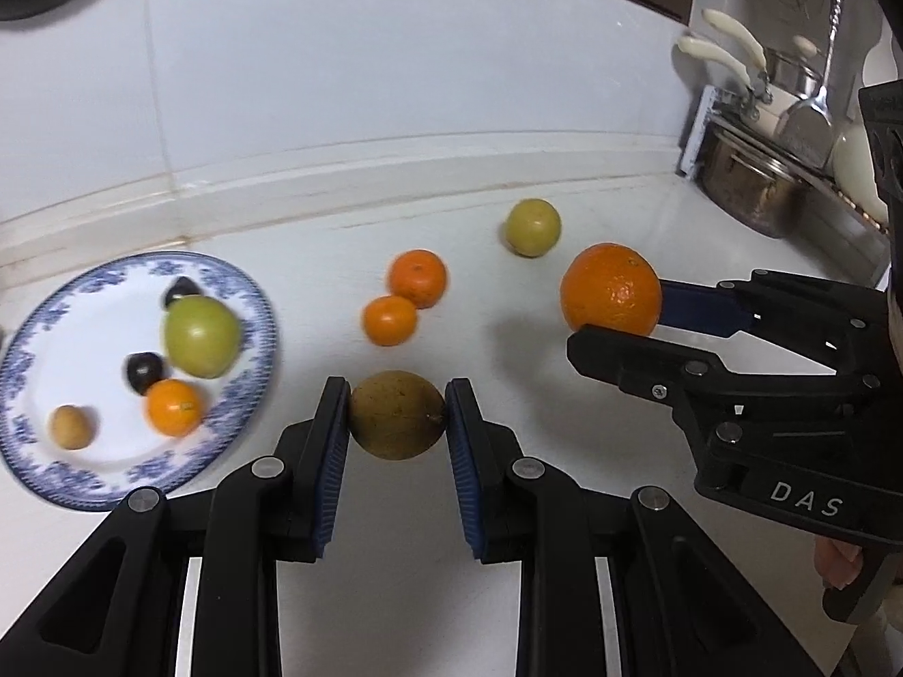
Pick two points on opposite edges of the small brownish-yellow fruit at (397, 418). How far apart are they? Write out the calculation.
Physical span ≈ 2.4 cm
Edges: (397, 370), (397, 459)
Span in the image = 459 − 370 = 89 px
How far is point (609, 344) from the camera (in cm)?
12.6
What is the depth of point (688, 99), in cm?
50.6
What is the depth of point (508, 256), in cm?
35.3
